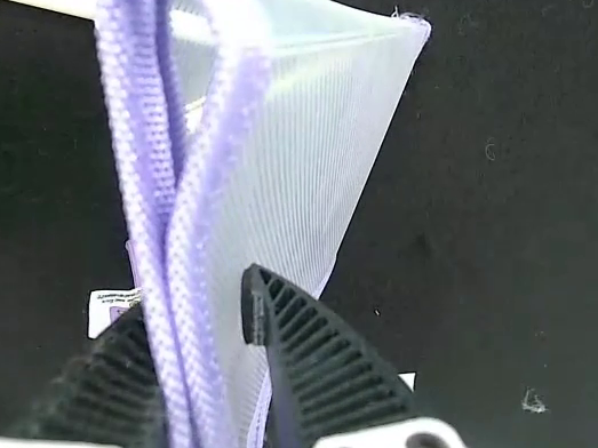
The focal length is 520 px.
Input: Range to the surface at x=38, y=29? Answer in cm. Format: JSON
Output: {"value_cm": 21.4}
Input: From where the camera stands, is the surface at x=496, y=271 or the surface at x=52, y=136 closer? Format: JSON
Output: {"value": "surface at x=52, y=136"}
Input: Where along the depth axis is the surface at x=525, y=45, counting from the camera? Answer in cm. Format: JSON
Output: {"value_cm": 26.6}
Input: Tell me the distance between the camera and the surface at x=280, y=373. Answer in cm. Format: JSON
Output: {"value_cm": 10.0}
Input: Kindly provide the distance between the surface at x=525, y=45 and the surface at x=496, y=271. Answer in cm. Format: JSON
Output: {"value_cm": 12.3}
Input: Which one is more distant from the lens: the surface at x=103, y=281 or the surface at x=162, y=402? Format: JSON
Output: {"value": "surface at x=103, y=281"}
